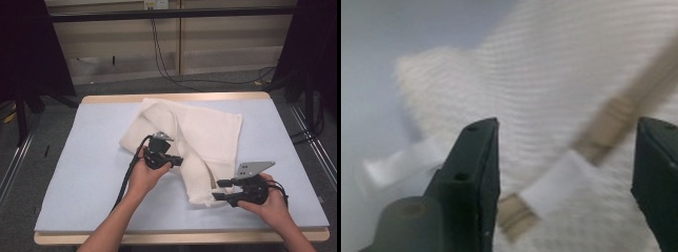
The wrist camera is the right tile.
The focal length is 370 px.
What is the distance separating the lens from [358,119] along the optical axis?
17.7 centimetres

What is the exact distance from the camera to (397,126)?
0.171 meters

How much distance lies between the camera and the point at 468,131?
9.4 cm

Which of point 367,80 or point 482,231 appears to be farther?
point 367,80

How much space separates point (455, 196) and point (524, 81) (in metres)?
0.095

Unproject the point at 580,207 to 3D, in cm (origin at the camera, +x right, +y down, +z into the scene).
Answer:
(2.1, 2.4, 10.6)

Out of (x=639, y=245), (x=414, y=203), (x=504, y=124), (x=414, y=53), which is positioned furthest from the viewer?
(x=414, y=53)

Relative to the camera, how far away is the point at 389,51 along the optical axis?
0.202 meters

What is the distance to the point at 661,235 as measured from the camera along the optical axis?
3.07 inches

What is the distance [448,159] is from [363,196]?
0.289ft

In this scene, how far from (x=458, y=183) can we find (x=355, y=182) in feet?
0.336

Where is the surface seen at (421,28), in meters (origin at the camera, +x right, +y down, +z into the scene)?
(-0.049, -0.055, 0.209)

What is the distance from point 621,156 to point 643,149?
0.107ft

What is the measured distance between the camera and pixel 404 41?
20.4 centimetres

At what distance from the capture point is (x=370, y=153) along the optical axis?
164mm

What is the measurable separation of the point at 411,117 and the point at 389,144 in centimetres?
1.5

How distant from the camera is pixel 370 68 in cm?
19.6

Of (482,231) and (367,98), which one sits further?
(367,98)

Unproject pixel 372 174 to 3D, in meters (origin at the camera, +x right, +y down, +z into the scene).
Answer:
(-0.057, 0.020, 0.157)

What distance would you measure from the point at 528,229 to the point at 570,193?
0.056 ft

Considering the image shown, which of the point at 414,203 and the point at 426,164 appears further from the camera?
the point at 426,164

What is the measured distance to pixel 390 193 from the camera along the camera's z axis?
148mm

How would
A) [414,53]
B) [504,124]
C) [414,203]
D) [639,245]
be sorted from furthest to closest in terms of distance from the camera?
1. [414,53]
2. [504,124]
3. [639,245]
4. [414,203]
